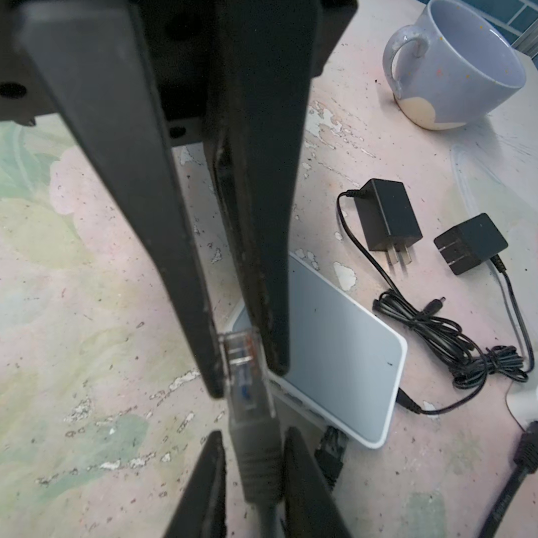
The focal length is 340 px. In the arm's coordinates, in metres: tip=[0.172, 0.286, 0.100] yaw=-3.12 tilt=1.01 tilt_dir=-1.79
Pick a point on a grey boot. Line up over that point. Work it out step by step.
Grey boot: pixel (255, 457)
Spot straight below the gripper: (245, 446)
Offset right in the picture: about 0.001 m
Offset up in the picture: about -0.003 m
Picture right, in the arm's axes = (cos(yaw), sin(yaw)) = (cos(-3.12), sin(-3.12)) = (-1.000, -0.022)
Picture up, in the arm's axes = (-sin(yaw), cos(yaw)) = (0.022, -1.000)
Move = offset right * picture right + offset up * picture up = 0.001 * (-1.000, -0.022) + (-0.003) * (0.022, -1.000) = (-0.001, 0.003) m
New position = tip + move = (0.172, 0.286) + (-0.001, 0.003) = (0.171, 0.289) m
Distance to move = sqrt((-0.001)^2 + 0.003^2) = 0.003 m
Lined up before the move (within 0.02 m)? 0.003 < 0.02, so yes
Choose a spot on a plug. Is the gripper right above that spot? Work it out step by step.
Plug: pixel (242, 362)
Spot straight below the gripper: (245, 446)
Offset right in the picture: about -0.007 m
Offset up in the picture: about 0.018 m
Picture right, in the arm's axes = (cos(yaw), sin(yaw)) = (cos(-3.12), sin(-3.12)) = (-1.000, -0.022)
Picture up, in the arm's axes = (-sin(yaw), cos(yaw)) = (0.022, -1.000)
Move = offset right * picture right + offset up * picture up = -0.007 * (-1.000, -0.022) + 0.018 * (0.022, -1.000) = (0.007, -0.018) m
New position = tip + move = (0.172, 0.286) + (0.007, -0.018) = (0.179, 0.268) m
Distance to move = sqrt(0.007^2 + (-0.018)^2) = 0.019 m
Lined up (within 0.02 m)? 0.019 < 0.02, so yes
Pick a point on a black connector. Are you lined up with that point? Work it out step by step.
Black connector: pixel (330, 445)
Spot straight below the gripper: (245, 446)
Offset right in the picture: about 0.076 m
Offset up in the picture: about 0.000 m
Picture right, in the arm's axes = (cos(yaw), sin(yaw)) = (cos(-3.12), sin(-3.12)) = (-1.000, -0.022)
Picture up, in the arm's axes = (-sin(yaw), cos(yaw)) = (0.022, -1.000)
Move = offset right * picture right + offset up * picture up = 0.076 * (-1.000, -0.022) + 0.000 * (0.022, -1.000) = (-0.076, -0.002) m
New position = tip + move = (0.172, 0.286) + (-0.076, -0.002) = (0.096, 0.284) m
Distance to move = sqrt((-0.076)^2 + (-0.002)^2) = 0.076 m
Lined up (within 0.02 m)? 0.076 >= 0.02, so no
